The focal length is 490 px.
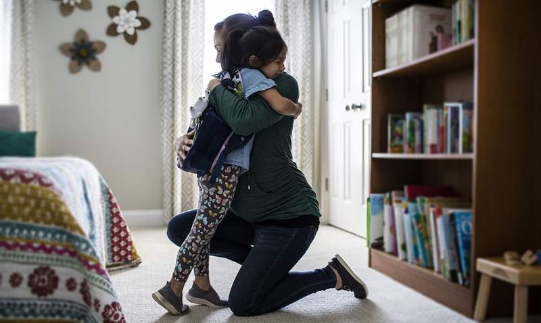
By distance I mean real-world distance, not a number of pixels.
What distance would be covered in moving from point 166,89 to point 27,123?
3.54 feet

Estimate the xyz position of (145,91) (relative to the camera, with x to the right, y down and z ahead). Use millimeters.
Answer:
(-1013, -565, 3920)

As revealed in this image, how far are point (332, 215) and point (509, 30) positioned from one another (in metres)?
2.60

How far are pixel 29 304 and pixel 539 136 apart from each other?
157 cm

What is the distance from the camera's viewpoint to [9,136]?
9.57 ft

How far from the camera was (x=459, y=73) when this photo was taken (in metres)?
1.67

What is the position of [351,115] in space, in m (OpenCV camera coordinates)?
(0.58, -0.33, 3.48)

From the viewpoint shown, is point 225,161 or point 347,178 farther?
point 347,178

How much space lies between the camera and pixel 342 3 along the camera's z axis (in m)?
3.65

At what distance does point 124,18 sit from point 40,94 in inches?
35.1

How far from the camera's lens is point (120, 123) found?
3904 millimetres

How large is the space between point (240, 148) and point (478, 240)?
808mm

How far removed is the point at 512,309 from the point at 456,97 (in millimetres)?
716

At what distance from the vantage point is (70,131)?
3.84 m

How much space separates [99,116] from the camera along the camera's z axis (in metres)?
3.87

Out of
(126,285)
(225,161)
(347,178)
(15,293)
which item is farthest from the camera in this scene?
(347,178)

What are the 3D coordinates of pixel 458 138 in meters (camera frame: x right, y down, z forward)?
(0.58, -0.07, 1.49)

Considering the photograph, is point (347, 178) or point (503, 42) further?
point (347, 178)

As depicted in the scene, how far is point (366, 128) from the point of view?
323cm

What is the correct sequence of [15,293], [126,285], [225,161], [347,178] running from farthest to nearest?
[347,178], [126,285], [225,161], [15,293]

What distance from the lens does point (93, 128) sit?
387 centimetres

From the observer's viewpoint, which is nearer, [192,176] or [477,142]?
[477,142]

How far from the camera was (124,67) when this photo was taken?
3895mm
